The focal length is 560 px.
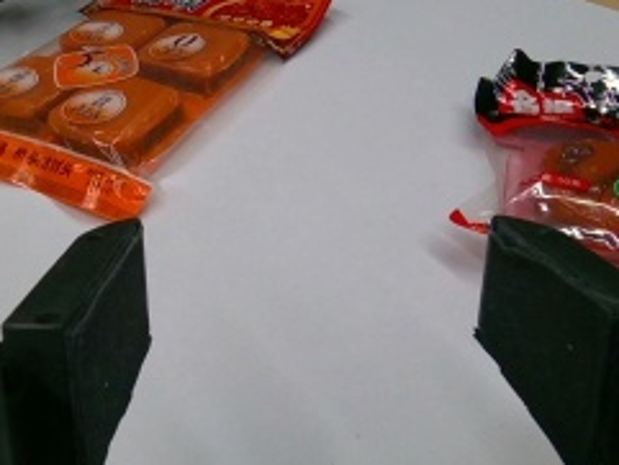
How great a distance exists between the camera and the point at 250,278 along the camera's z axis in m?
0.24

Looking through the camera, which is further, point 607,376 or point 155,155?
point 155,155

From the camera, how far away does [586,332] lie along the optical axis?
0.252 ft

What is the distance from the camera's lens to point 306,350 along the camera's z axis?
0.702ft

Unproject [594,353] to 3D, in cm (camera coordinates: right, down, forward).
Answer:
(3.7, 1.6, 7.6)

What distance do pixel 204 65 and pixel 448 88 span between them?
14.9 cm

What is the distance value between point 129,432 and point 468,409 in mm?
117

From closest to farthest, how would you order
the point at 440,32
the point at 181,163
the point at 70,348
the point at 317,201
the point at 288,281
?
the point at 70,348, the point at 288,281, the point at 317,201, the point at 181,163, the point at 440,32

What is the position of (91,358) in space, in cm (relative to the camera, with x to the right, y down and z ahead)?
(-2.8, 1.6, 7.1)

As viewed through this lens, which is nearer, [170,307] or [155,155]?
[170,307]

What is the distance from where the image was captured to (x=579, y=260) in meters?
0.09

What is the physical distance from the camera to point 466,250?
249 millimetres

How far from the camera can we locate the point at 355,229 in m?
0.26

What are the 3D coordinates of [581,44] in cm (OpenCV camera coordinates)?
(17.8, -12.3, 37.5)

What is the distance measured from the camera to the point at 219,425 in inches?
7.62

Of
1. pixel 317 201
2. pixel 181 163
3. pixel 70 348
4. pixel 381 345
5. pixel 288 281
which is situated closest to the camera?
pixel 70 348

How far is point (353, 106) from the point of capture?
0.33 meters

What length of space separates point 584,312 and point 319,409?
135 millimetres

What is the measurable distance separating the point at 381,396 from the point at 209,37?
259mm

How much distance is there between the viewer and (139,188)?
270 mm

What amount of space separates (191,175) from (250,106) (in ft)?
0.23

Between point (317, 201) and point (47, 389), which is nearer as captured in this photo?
point (47, 389)
